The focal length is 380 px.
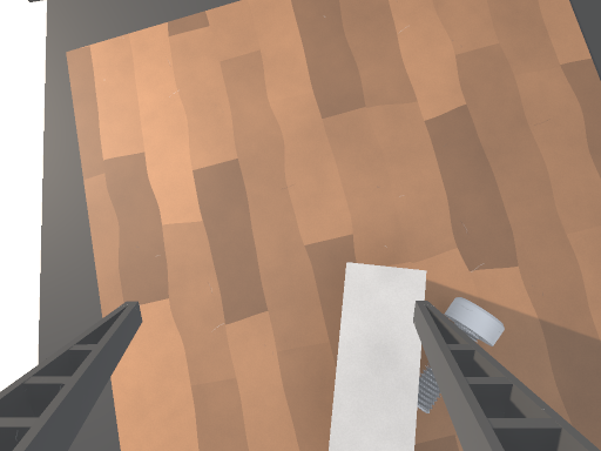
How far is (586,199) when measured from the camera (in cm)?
24.1

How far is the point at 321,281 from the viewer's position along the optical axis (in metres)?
0.252

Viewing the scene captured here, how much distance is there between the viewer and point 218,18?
289 mm

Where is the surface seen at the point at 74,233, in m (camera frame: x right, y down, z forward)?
(-0.164, 0.006, 0.278)

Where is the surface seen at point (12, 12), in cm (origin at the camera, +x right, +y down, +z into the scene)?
(-99.4, -73.5, 132.1)

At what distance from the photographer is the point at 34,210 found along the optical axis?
3.948ft

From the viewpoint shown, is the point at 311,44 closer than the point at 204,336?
No

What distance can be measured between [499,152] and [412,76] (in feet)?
0.254

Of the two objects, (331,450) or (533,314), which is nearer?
(331,450)

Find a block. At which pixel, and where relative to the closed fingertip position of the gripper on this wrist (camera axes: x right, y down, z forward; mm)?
(377, 359), offset (46, 36, 54)

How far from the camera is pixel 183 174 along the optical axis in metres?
0.274

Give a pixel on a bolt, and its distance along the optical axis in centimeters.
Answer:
[474, 328], 20.9 centimeters

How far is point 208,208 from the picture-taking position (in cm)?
26.8

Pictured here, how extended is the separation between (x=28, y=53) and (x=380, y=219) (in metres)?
1.530

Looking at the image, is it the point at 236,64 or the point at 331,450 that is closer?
the point at 331,450

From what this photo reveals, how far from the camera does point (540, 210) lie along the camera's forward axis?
243mm

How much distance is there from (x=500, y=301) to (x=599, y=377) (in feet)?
0.224

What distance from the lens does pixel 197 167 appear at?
27.4 centimetres

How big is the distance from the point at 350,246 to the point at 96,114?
214mm
